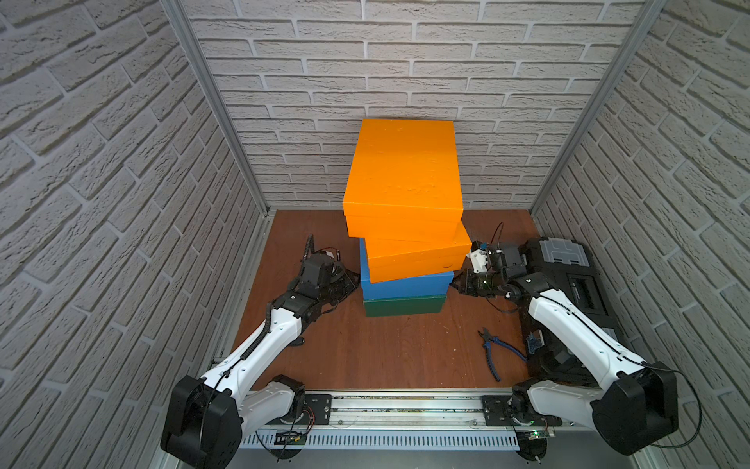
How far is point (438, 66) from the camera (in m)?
0.830
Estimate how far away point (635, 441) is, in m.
0.402
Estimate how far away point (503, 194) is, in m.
1.217
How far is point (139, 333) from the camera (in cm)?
63.7
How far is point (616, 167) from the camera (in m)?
0.827
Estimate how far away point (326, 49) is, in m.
0.795
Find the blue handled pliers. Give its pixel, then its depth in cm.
(488, 338), 87.2 cm
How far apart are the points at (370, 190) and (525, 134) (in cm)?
71.2
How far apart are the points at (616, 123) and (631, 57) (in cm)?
16.9
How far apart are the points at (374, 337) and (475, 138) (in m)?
0.774
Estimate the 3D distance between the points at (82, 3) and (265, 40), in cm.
36.8
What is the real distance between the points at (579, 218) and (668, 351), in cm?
45.7
